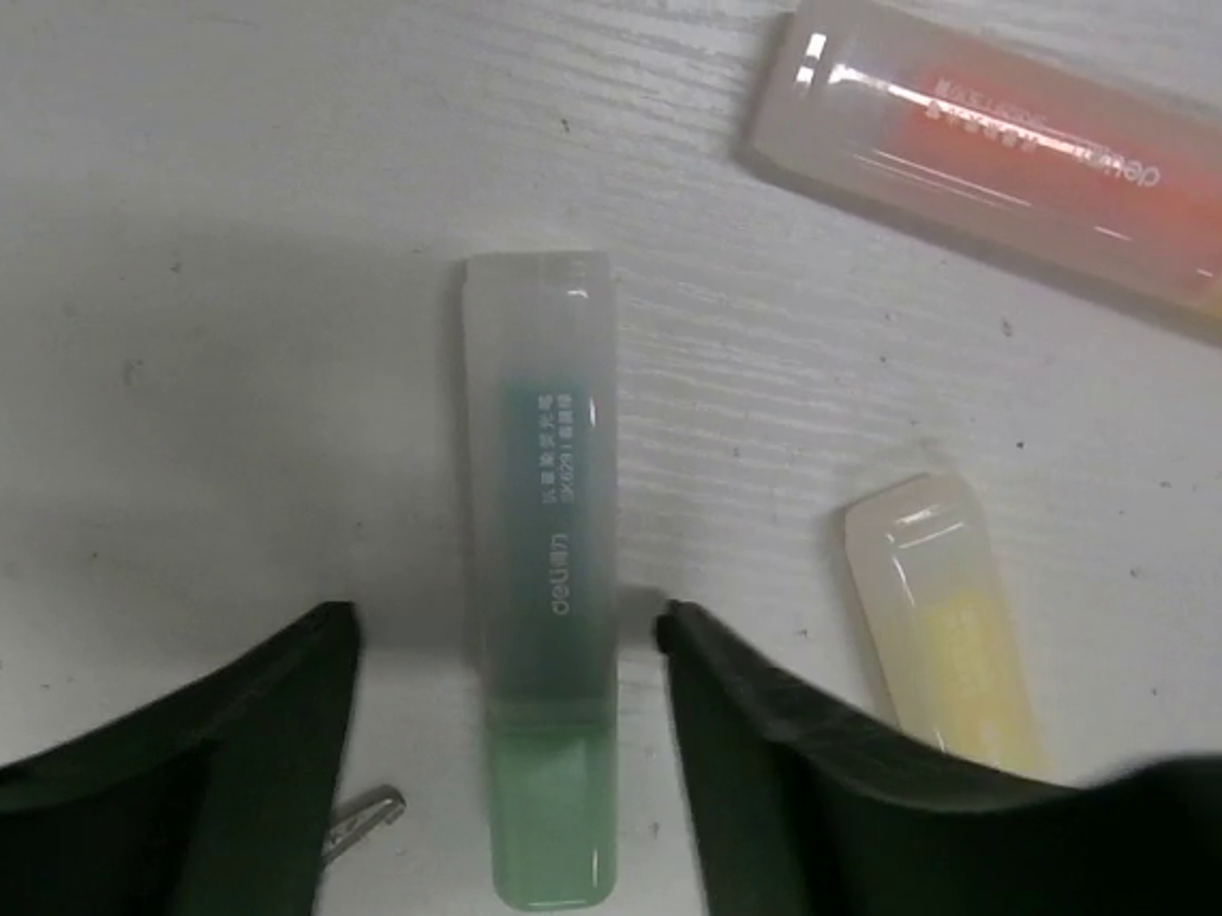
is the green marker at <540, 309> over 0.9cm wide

Yes.

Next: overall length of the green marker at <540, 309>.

Around 11.5cm.

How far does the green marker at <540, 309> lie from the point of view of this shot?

Around 13.0cm.

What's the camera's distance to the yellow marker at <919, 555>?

Around 14.5cm.

